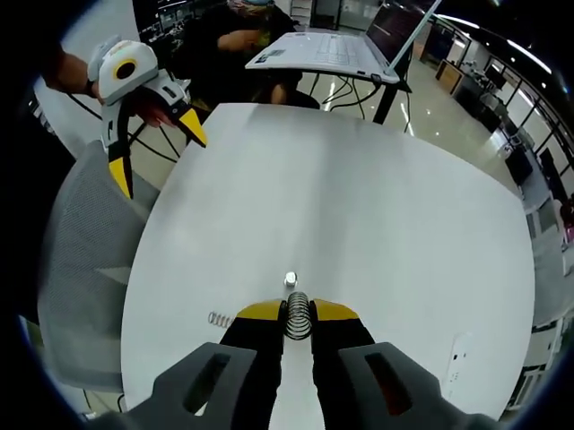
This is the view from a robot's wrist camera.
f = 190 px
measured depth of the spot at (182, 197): 11.0 in.
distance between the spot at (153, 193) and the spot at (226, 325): 10.3 in.
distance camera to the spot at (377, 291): 9.1 in.
